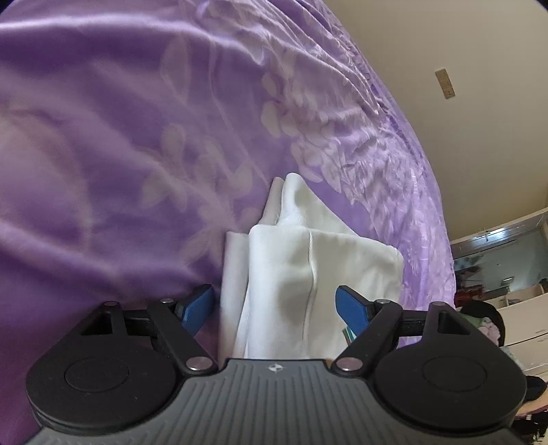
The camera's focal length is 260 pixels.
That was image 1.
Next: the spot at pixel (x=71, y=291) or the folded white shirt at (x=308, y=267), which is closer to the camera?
spot at pixel (x=71, y=291)
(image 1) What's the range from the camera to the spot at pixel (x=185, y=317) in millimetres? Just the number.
92
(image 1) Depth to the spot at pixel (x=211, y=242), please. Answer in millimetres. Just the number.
144
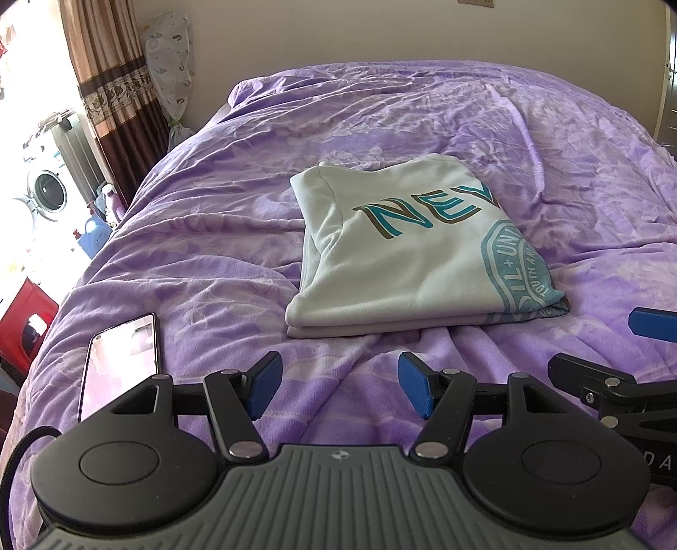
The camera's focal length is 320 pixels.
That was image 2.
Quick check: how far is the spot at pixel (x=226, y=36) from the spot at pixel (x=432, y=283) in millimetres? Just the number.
2075
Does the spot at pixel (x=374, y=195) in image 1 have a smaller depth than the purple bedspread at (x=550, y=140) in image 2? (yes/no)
Yes.
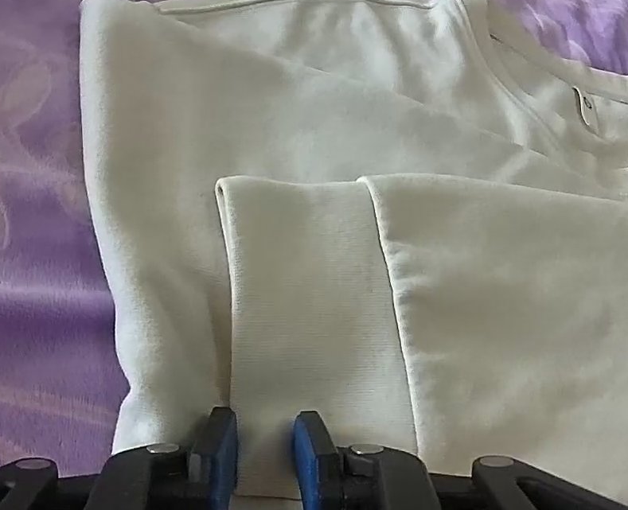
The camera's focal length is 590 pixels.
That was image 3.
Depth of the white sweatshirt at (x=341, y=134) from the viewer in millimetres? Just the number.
226
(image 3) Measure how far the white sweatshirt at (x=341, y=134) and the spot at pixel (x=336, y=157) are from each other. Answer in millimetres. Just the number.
13
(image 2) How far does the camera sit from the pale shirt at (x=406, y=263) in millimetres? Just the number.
268
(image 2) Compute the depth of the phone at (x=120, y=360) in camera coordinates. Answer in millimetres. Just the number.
200
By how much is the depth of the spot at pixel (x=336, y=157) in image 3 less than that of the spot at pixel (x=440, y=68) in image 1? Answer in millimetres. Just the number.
963
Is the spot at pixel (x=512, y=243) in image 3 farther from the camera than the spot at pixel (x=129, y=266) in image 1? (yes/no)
Yes.
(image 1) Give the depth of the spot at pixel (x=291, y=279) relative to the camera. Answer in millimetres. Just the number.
142
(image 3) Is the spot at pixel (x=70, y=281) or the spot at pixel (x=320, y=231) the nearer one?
spot at pixel (x=70, y=281)
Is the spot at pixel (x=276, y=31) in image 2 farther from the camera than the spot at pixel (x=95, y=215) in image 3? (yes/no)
Yes.
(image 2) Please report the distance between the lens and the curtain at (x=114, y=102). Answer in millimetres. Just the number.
1093
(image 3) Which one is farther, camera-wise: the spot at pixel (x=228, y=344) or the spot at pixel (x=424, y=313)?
spot at pixel (x=424, y=313)
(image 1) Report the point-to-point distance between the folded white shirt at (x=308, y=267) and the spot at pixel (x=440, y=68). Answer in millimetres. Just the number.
1870
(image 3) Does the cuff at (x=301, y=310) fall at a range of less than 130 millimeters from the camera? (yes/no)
No.
